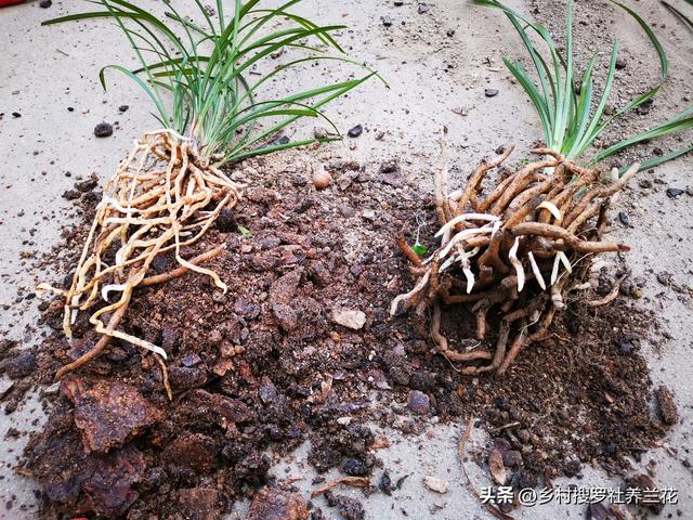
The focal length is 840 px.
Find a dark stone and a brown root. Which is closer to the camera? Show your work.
Dark stone: pixel (192, 453), depth ~ 55.3 cm
Brown root: pixel (146, 232), depth ~ 65.1 cm
Depths: 55.3 < 65.1
Closer to the camera: dark stone
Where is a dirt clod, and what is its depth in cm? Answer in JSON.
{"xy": [108, 413], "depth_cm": 53.9}
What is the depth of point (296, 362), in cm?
59.7
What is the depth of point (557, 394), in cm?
60.4
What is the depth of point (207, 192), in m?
0.656
